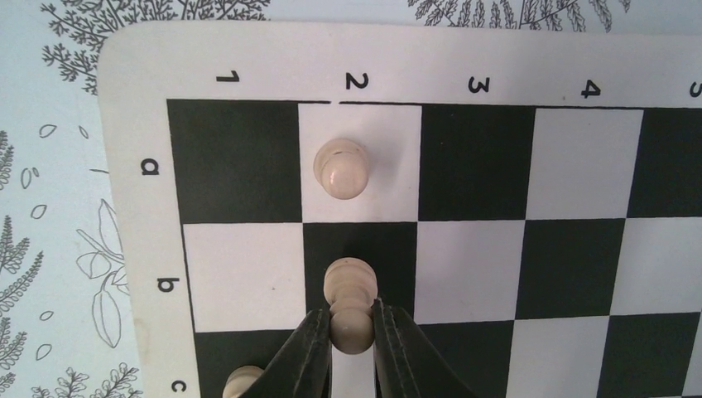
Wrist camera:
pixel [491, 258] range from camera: 0.121 metres
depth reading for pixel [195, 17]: 0.098 metres
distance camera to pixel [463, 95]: 0.108 metres
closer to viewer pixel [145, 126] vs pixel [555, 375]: pixel [145, 126]
